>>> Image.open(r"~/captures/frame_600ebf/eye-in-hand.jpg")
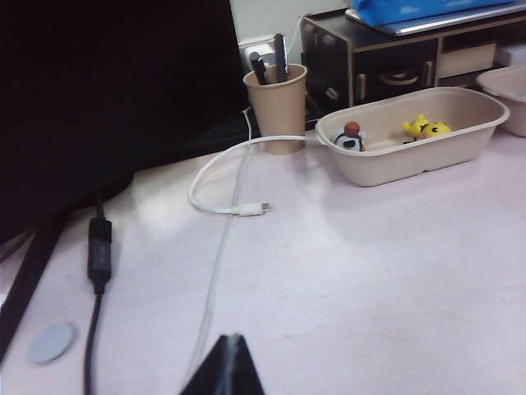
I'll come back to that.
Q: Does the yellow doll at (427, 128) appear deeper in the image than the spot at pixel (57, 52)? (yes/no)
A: Yes
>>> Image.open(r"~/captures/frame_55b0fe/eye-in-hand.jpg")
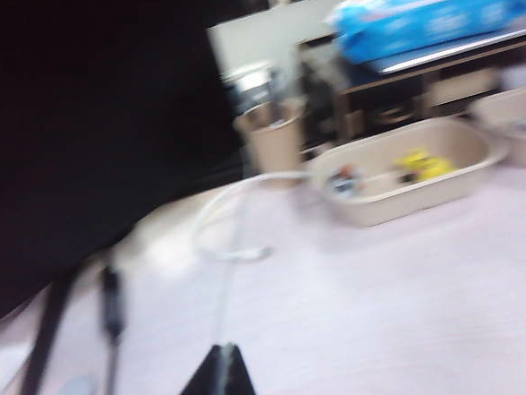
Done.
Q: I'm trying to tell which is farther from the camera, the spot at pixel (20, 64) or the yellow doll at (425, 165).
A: The yellow doll at (425, 165) lies farther out.
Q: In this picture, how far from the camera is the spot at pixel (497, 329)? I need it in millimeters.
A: Roughly 301 mm.
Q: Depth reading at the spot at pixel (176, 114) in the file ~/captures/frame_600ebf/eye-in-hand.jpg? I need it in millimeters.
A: It's 411 mm away.
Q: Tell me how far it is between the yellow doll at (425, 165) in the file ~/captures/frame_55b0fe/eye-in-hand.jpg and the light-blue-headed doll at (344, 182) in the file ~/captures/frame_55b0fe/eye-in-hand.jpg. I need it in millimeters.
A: Close to 96 mm.
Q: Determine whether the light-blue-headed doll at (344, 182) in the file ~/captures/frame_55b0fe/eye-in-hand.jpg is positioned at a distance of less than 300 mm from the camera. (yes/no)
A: No
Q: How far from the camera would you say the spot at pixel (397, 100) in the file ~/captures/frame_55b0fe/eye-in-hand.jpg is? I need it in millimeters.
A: The camera is 463 mm from the spot at pixel (397, 100) in the file ~/captures/frame_55b0fe/eye-in-hand.jpg.
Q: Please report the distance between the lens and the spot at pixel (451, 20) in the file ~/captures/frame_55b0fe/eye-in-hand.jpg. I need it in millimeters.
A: The spot at pixel (451, 20) in the file ~/captures/frame_55b0fe/eye-in-hand.jpg sits about 447 mm away.
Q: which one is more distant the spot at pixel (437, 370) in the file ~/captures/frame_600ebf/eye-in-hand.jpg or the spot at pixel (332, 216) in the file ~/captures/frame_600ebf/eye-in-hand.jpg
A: The spot at pixel (332, 216) in the file ~/captures/frame_600ebf/eye-in-hand.jpg, I'd say.
